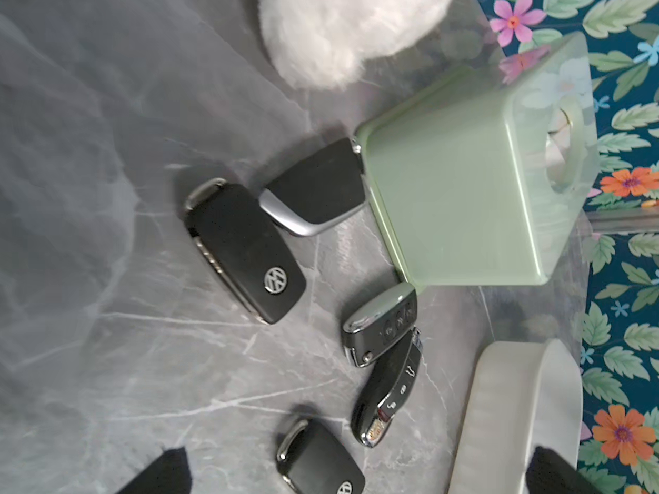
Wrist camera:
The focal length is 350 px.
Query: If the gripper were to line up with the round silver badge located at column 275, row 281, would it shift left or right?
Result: left
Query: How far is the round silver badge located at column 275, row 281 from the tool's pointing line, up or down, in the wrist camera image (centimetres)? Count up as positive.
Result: +0.5
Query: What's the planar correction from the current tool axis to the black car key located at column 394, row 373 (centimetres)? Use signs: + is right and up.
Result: (+1.9, -7.8)
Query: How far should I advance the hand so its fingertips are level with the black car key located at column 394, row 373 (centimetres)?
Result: 11.9
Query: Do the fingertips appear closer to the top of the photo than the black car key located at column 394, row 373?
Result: no
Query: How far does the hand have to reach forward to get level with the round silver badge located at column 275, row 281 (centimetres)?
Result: 8.8
